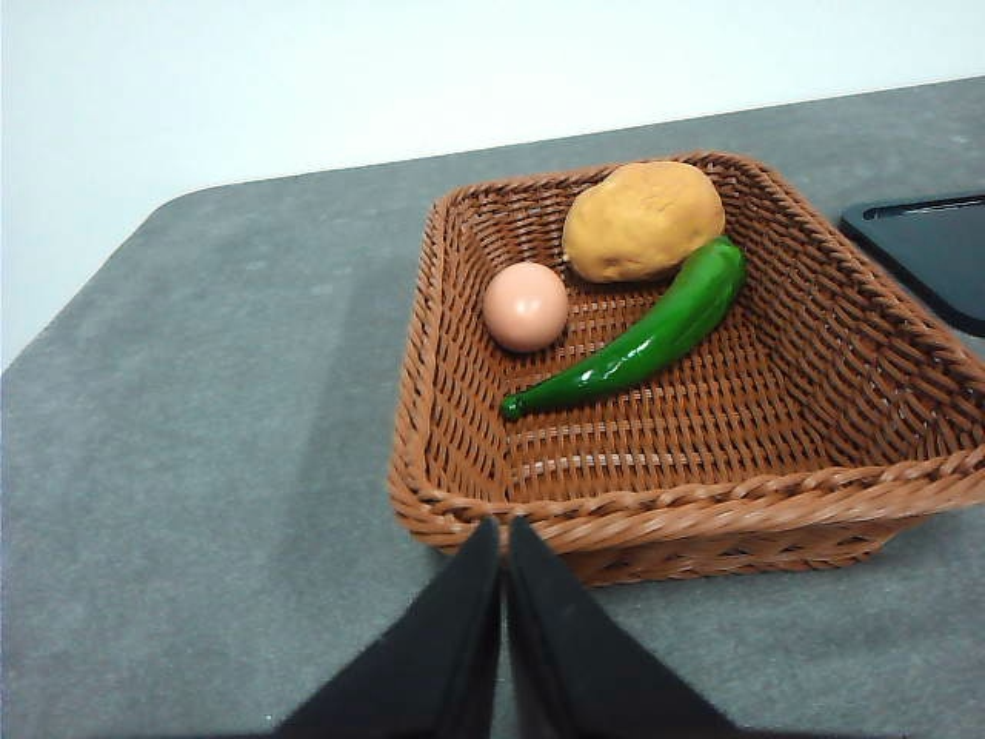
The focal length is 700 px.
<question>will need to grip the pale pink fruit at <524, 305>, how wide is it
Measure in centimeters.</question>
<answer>roughly 4.1 cm</answer>
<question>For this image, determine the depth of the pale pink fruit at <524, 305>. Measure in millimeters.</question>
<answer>337 mm from the camera.</answer>
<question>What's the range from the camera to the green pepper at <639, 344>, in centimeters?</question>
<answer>Roughly 31.6 cm from the viewpoint.</answer>
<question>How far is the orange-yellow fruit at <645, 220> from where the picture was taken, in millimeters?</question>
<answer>Maybe 365 mm.</answer>
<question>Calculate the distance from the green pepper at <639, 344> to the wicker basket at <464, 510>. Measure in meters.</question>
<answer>Around 0.145 m, point to point.</answer>
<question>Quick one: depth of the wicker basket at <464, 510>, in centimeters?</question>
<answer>The wicker basket at <464, 510> sits about 20.3 cm away.</answer>
